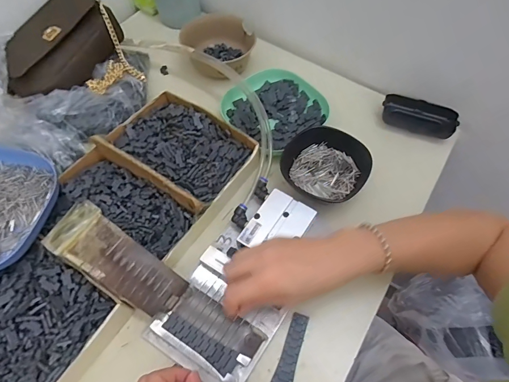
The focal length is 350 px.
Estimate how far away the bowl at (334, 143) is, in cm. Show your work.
Endpoints: (279, 164), (372, 164)
True span ≈ 12.2 cm
Span in the image = 372 − 279 = 93 px
Distance from the camera = focal length × true span ÷ span in the image = 350 × 12.2 ÷ 93 = 45.9 cm
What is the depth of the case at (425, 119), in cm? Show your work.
Endpoints: (383, 108), (458, 125)
True span ≈ 11.8 cm
Span in the image = √((458 − 383)² + (125 − 108)²) = 77 px
Distance from the camera = focal length × true span ÷ span in the image = 350 × 11.8 ÷ 77 = 53.6 cm
